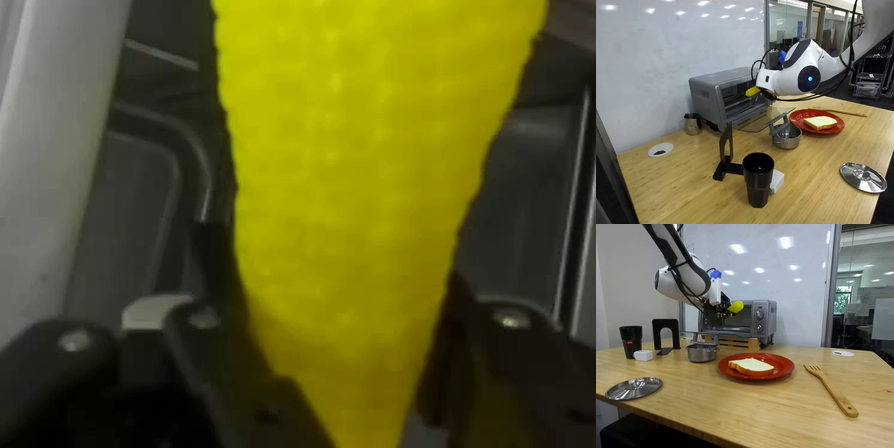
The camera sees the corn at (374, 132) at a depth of 12.0 cm.
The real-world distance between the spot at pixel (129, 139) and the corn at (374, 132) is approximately 34.0 cm.
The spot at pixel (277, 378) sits 10.7 cm from the camera.
